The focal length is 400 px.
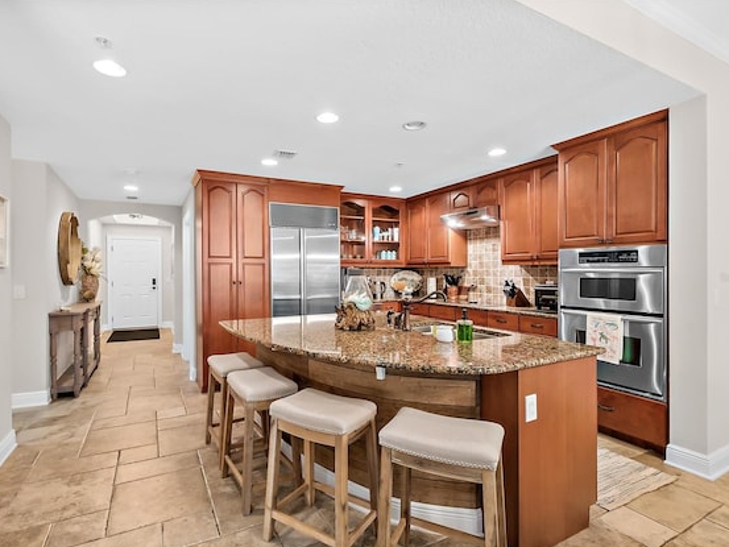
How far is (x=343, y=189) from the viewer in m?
5.31

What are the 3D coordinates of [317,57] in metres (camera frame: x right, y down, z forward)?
(-0.25, -1.11, 2.07)

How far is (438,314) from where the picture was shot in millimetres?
5056

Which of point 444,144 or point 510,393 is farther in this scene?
point 444,144

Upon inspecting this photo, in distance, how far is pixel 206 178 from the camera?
4.27 metres

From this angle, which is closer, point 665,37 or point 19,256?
point 665,37

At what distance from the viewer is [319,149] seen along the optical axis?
3.59 m

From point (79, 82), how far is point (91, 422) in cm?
275

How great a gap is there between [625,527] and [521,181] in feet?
10.3

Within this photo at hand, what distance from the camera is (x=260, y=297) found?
4587 millimetres

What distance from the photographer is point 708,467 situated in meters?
2.61

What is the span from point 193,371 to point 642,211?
4766 mm

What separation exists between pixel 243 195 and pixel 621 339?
383cm

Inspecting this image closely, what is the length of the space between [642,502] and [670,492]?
10.6 inches

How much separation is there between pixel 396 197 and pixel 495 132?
2.70 metres

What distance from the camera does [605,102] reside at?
267 cm

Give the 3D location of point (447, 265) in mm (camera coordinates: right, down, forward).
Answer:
(1072, -103, 5304)

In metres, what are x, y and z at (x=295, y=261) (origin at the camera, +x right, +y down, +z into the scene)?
(-0.84, -0.14, 4.79)

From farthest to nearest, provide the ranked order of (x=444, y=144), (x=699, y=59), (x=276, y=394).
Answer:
(x=444, y=144), (x=699, y=59), (x=276, y=394)

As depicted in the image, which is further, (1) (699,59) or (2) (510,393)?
(1) (699,59)

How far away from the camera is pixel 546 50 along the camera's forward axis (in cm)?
205

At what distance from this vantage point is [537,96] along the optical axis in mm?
2582

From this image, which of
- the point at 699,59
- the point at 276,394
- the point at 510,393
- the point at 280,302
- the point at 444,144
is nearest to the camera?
the point at 510,393
